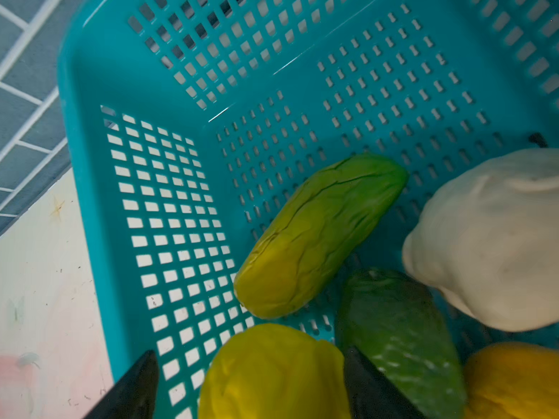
Against the green fruit at (332, 212), in depth from the camera, the teal basket at (216, 97) is farther.
the depth move for the yellow lemon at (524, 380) to reach the teal basket at (216, 97), relative to the camera, is farther
In the photo, the green fruit at (332, 212) appears, relative to the teal basket at (216, 97), more to the right.
Vertical direction of the yellow lemon from the green fruit at (332, 212) in the frame: down
In this photo, the way the teal basket at (216, 97) must go, left or right, to reach the yellow lemon is right.
